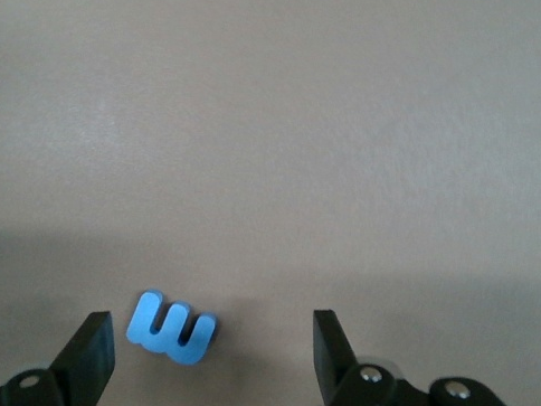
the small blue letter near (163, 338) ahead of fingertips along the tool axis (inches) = 1.2
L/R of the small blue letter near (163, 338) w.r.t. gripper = left
